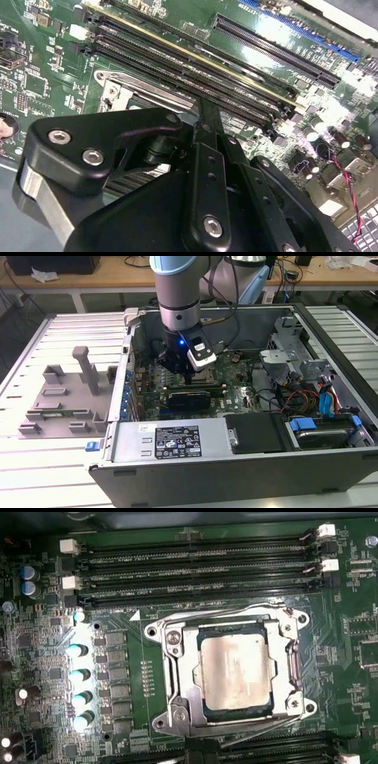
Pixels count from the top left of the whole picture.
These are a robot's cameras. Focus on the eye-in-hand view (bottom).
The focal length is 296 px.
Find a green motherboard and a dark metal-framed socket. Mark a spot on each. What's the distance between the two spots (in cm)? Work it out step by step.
Green motherboard: at (125, 657), depth ≈ 17.5 cm
Dark metal-framed socket: at (170, 680), depth ≈ 17.7 cm
Difference in the image plane ≈ 3.0 cm
Depth difference = 17.7 - 17.5 = 0.2 cm
Total distance = √(difference in the image plane² + depth difference²) = √(3.0² + 0.2²) = 3.0 cm
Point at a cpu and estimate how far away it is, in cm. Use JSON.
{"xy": [236, 673], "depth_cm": 17.6}
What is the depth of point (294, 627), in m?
0.183
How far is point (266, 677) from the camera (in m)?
0.178
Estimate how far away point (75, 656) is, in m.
0.170
